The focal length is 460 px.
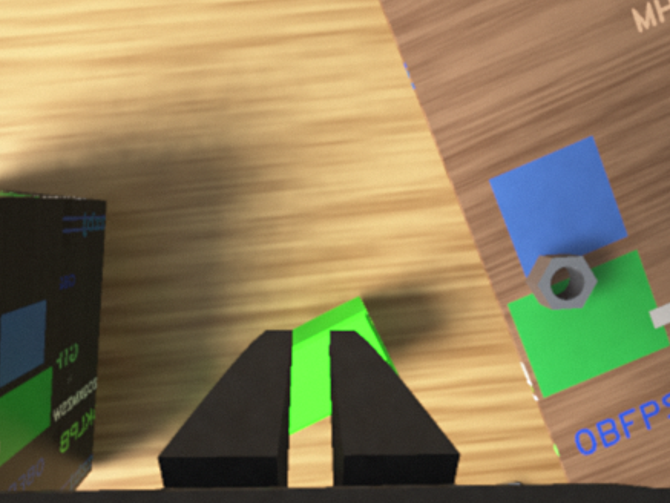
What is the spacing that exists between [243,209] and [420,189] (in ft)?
0.226

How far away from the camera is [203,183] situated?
17.5cm

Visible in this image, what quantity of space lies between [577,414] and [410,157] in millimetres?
123

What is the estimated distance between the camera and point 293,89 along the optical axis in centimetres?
17.3

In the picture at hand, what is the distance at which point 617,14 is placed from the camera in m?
0.172

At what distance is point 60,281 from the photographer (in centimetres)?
14.6

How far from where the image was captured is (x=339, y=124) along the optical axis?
0.175 meters

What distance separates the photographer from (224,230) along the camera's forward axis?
0.177 metres

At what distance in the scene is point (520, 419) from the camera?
18.9 centimetres

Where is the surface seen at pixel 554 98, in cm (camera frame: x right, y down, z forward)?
(8.2, -5.7, 17.4)

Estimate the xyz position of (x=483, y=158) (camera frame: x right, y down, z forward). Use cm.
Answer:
(5.6, -3.5, 17.5)

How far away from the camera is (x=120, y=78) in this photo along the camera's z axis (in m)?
0.170

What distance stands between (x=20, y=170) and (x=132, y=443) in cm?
11.5

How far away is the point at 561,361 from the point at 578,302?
0.091 feet
